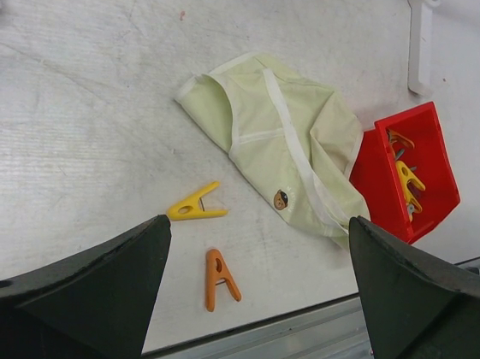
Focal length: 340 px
[request] Does the right side of the frame lie nearer to the red bin at column 376, row 167 than the left side does?
[1] yes
[2] no
[reply] 1
[request] If the right half of the photo were blacked out, could you still see the part of the red bin at column 376, row 167?
[1] yes
[2] no
[reply] 2
